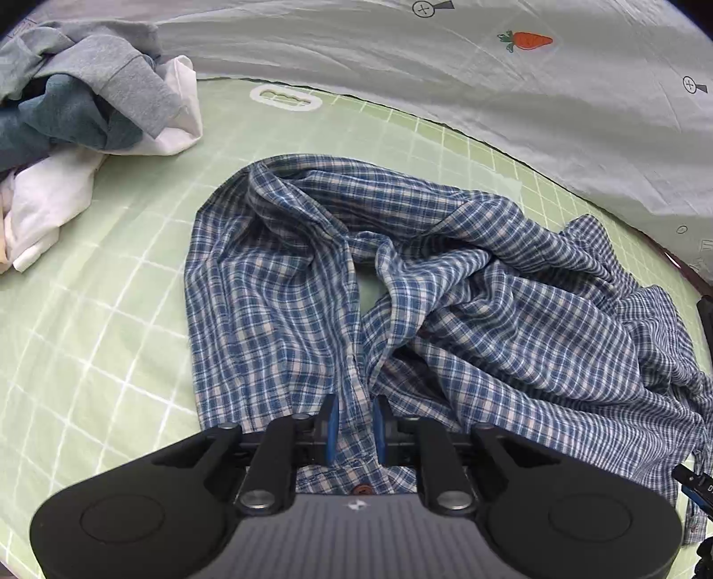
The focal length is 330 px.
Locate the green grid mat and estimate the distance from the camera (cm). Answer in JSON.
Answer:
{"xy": [112, 334], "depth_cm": 19.5}

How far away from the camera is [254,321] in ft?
0.669

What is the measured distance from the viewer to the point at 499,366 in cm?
21.4

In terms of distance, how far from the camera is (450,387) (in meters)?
0.200

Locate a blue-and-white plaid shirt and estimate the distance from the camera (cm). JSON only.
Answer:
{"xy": [446, 312], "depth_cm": 21.6}

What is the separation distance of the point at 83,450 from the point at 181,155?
0.286m

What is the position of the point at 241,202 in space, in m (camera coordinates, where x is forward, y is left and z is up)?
(0.228, 0.085, 0.093)

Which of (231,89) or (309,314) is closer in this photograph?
(309,314)

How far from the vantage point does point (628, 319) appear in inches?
10.68

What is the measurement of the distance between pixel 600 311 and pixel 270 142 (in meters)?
0.358

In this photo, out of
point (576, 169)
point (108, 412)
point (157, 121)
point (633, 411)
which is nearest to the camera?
point (108, 412)

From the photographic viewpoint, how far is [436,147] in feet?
1.201

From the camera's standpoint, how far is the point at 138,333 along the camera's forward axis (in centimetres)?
20.0

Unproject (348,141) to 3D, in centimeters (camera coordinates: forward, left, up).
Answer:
(33.1, 0.8, 20.5)

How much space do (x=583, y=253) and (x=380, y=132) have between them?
10.50 inches

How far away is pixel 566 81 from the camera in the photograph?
293 mm

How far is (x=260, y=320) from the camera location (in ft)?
0.670

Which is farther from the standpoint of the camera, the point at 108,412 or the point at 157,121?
the point at 157,121

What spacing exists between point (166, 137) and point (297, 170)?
0.571 ft
